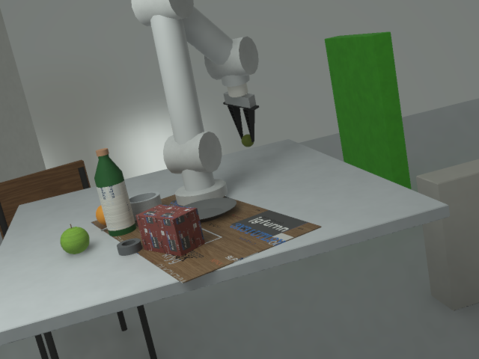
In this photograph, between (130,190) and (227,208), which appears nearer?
(227,208)

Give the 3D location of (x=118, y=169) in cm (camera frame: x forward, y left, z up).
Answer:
(147.6, 29.5, 2.5)

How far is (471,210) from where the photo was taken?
7.904ft

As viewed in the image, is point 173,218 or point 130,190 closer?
point 173,218

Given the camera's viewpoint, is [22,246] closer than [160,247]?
No

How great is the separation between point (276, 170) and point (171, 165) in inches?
14.08

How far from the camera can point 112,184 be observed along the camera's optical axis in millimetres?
1457

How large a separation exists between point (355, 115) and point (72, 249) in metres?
2.666

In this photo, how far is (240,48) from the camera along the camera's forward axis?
1.685m

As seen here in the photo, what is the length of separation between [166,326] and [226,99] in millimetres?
1422

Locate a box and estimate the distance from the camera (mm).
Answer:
[171, 229], 1257 mm

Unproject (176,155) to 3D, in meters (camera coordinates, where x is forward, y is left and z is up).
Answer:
(1.601, 0.167, 0.062)

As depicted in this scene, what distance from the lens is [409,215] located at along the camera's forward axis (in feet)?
4.066

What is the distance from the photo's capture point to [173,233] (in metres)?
1.256

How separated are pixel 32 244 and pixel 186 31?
68.7 cm

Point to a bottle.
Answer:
(113,196)

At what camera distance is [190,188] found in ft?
5.336

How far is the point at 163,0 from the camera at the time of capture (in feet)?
4.874

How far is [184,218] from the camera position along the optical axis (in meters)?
1.264
